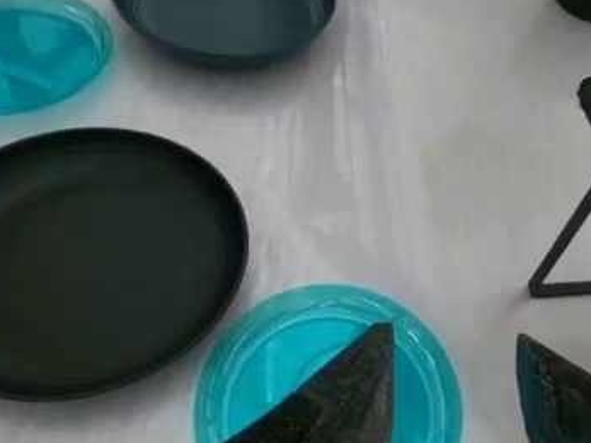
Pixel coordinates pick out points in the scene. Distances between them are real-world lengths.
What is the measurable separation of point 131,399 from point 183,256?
3.79 inches

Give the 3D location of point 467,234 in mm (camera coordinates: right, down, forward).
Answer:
(133, 10, 413)

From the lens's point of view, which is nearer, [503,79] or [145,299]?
[145,299]

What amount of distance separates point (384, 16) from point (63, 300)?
1.323ft

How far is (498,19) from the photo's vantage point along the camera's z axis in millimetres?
581

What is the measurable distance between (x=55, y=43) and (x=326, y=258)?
0.985 ft

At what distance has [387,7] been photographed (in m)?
0.580

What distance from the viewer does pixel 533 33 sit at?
572 millimetres

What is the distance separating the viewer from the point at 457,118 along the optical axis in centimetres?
48.7

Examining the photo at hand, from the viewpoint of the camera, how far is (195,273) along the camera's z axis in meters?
0.378

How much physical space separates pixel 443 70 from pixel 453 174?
0.432 ft

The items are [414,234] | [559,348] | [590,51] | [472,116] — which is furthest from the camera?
[590,51]

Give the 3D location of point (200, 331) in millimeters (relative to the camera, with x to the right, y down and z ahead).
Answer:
(-55, 66, 340)

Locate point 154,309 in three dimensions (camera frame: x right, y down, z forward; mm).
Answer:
(-86, 55, 362)

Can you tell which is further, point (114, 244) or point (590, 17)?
point (590, 17)

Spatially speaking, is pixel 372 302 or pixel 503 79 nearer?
pixel 372 302

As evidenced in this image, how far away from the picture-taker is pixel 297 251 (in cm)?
39.9

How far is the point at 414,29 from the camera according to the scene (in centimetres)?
55.9

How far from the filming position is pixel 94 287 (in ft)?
1.219

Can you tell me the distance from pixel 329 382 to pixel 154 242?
32.8cm

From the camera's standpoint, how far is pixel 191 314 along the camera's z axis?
0.359 m

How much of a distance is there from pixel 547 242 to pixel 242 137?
0.258 metres

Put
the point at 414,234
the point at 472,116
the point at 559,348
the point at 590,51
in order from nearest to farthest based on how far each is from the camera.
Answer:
the point at 559,348
the point at 414,234
the point at 472,116
the point at 590,51
